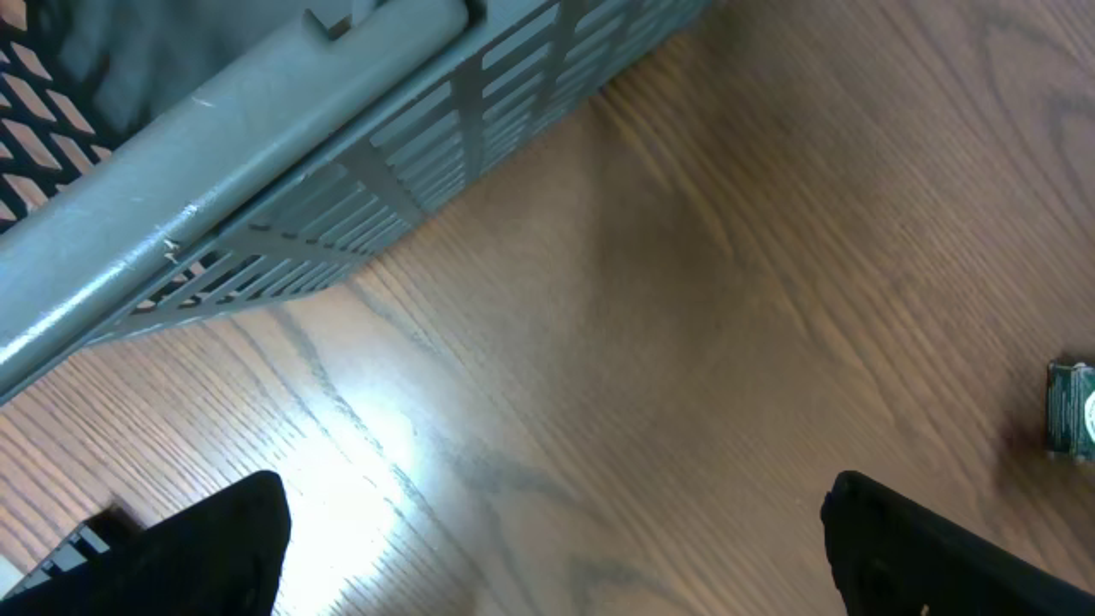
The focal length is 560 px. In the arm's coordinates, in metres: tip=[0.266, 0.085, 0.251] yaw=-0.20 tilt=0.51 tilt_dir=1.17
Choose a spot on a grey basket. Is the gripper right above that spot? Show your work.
Grey basket: pixel (313, 142)
Spot straight below the gripper: (504, 379)
Error right in the image ≈ -0.048 m
Error up in the image ≈ 0.069 m
Image right, in the arm's axes = (cos(yaw), sin(yaw)) = (cos(-0.20), sin(-0.20)) = (0.980, -0.199)
Image up, in the arm's axes = (-sin(yaw), cos(yaw)) = (0.199, 0.980)
Move = error right × image right + error up × image up = -0.048 × (0.980, -0.199) + 0.069 × (0.199, 0.980) = (-0.033, 0.077) m
Target = tip + move = (0.266, 0.085) + (-0.033, 0.077) = (0.233, 0.162) m
Length of the move = √((-0.033)² + 0.077²) = 0.084 m
Lined up (within 0.02 m)? 0.084 ≥ 0.02, so no
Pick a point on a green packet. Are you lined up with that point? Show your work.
Green packet: pixel (1070, 387)
Spot straight below the gripper: (504, 379)
Error right in the image ≈ 0.378 m
Error up in the image ≈ -0.003 m
Image right, in the arm's axes = (cos(yaw), sin(yaw)) = (cos(-0.20), sin(-0.20)) = (0.980, -0.199)
Image up, in the arm's axes = (-sin(yaw), cos(yaw)) = (0.199, 0.980)
Move = error right × image right + error up × image up = 0.378 × (0.980, -0.199) + (-0.003) × (0.199, 0.980) = (0.370, -0.078) m
Target = tip + move = (0.266, 0.085) + (0.370, -0.078) = (0.636, 0.007) m
Length of the move = √(0.370² + (-0.078)²) = 0.378 m
Lined up (within 0.02 m)? 0.378 ≥ 0.02, so no
